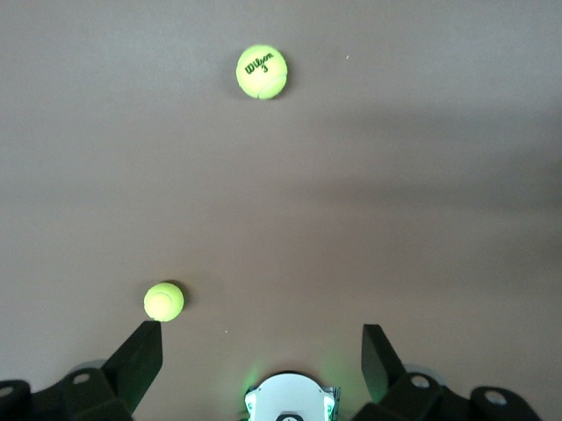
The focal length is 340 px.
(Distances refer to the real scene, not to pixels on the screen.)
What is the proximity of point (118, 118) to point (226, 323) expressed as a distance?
0.412 meters

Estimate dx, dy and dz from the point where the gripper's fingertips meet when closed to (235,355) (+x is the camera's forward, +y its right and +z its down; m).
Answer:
(0.528, -0.088, 0.227)

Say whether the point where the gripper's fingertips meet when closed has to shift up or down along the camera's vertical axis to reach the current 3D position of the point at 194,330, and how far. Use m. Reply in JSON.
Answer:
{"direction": "down", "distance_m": 0.167}

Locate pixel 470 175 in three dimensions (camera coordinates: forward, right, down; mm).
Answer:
(544, 300, -62)

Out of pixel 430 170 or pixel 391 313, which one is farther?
pixel 391 313

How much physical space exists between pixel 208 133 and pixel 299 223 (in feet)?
0.678

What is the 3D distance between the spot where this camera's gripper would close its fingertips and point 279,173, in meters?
0.404

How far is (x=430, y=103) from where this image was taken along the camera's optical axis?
504 millimetres

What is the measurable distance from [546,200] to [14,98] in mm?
857

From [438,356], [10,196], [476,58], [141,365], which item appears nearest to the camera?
[141,365]

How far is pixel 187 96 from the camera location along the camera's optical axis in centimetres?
50.6

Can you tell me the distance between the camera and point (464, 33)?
0.469 meters

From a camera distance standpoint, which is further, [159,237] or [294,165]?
[159,237]

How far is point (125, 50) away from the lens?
0.484 meters

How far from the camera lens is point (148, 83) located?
501mm

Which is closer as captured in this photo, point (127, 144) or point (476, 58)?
point (476, 58)

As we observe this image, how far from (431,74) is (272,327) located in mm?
515

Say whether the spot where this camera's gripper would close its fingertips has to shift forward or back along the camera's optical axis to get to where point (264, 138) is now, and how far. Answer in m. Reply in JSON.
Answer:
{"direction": "forward", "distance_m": 0.363}

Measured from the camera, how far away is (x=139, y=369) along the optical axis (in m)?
0.128

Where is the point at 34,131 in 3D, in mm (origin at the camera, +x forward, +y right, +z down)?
(529, -391, -131)

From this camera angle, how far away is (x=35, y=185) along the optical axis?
0.563m

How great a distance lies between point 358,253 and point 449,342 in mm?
278

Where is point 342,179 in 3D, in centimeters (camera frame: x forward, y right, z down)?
(54.9, 9.5, -5.6)

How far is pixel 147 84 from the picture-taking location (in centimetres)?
50.1

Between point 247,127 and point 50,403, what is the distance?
0.462 metres

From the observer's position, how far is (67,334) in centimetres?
68.0

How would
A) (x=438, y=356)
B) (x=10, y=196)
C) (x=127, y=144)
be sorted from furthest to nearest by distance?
1. (x=438, y=356)
2. (x=10, y=196)
3. (x=127, y=144)
